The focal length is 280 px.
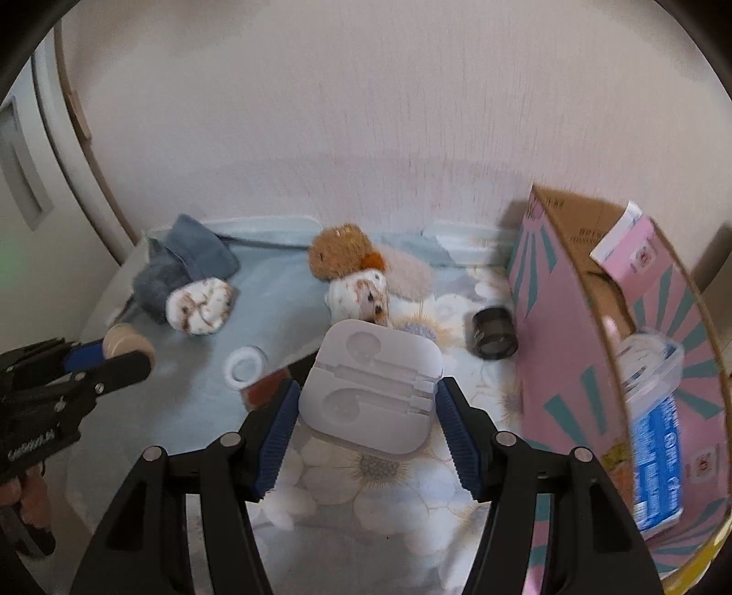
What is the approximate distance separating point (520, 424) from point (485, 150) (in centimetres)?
20.9

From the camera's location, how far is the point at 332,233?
0.772 feet

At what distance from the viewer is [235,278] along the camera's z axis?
0.275 m

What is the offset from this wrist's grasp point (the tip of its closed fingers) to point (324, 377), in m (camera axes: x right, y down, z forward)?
(-0.021, -0.006, -0.006)

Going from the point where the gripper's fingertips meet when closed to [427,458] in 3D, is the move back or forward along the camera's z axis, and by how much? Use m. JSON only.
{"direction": "forward", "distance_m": 0.037}

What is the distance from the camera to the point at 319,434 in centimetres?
11.2

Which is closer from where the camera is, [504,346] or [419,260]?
[504,346]

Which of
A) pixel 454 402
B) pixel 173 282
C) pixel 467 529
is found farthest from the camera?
pixel 173 282

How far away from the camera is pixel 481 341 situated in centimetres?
19.0

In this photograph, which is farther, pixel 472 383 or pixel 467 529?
pixel 472 383

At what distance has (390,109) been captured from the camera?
0.168 metres

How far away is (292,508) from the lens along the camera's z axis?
0.149 metres

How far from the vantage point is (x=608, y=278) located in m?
0.229

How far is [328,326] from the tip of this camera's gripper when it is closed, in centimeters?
11.3

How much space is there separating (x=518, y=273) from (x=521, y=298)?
2.6 centimetres

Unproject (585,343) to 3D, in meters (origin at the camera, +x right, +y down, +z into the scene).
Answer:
(0.113, 0.017, 0.113)

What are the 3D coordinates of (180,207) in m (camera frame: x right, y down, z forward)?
(-0.218, -0.119, 0.258)

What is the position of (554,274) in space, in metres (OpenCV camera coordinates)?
(0.123, -0.024, 0.155)

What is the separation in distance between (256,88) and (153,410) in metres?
0.288

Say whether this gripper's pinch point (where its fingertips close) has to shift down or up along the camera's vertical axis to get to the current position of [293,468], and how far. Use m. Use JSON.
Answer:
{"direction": "down", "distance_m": 0.072}

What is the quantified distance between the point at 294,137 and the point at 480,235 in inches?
7.37

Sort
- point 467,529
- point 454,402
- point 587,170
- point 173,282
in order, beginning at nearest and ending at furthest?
1. point 454,402
2. point 467,529
3. point 587,170
4. point 173,282

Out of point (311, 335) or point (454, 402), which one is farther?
point (311, 335)

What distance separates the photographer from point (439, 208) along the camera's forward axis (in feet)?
0.764

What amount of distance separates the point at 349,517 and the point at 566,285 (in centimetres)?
19.8

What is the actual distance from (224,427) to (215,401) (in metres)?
0.024

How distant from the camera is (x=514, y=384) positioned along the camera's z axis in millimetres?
191
